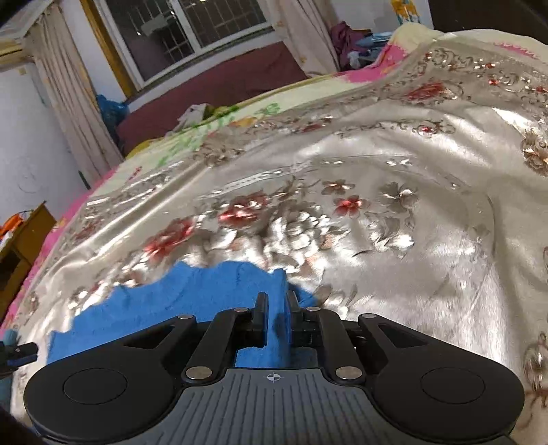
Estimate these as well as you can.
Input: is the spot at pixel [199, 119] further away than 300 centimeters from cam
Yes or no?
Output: No.
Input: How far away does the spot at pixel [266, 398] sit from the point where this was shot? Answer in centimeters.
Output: About 4.9 centimeters.
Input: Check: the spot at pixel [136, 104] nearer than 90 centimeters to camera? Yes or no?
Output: No.
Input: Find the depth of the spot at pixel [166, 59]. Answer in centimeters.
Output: About 174.9 centimeters.
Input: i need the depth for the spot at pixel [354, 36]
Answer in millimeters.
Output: About 1208 millimeters.
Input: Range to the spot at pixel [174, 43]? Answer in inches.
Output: About 65.9 inches.
